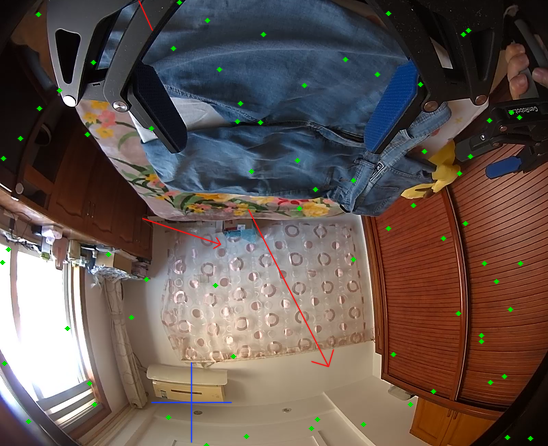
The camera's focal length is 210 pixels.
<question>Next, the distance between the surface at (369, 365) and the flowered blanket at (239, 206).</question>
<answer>~2533 mm</answer>
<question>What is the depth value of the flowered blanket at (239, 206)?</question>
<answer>I'd estimate 1423 mm.</answer>
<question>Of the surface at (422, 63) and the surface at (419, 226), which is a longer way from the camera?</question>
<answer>The surface at (419, 226) is further away.</answer>
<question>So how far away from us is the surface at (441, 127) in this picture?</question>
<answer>The depth is 335 mm.</answer>
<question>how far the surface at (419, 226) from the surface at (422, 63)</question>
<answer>I get 1269 mm.</answer>
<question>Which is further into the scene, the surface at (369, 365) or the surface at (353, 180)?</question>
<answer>The surface at (369, 365), it's more distant.</answer>
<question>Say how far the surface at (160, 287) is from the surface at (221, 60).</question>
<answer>Roughly 2344 mm in a straight line.</answer>
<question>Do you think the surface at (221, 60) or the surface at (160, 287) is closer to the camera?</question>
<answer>It looks like the surface at (221, 60) is nearer.</answer>
